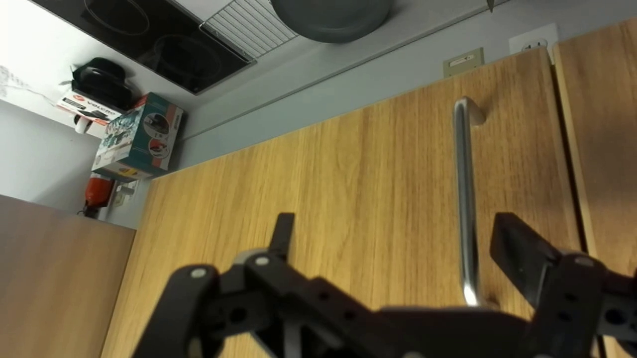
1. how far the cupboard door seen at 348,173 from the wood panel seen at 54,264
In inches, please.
~12.7 inches
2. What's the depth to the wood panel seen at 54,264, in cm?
~37.1 centimetres
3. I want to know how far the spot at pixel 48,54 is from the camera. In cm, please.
~108.4 centimetres
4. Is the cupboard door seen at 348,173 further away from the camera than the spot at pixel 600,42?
yep
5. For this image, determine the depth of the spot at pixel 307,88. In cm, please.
~92.4 centimetres
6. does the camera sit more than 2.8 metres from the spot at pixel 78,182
nope
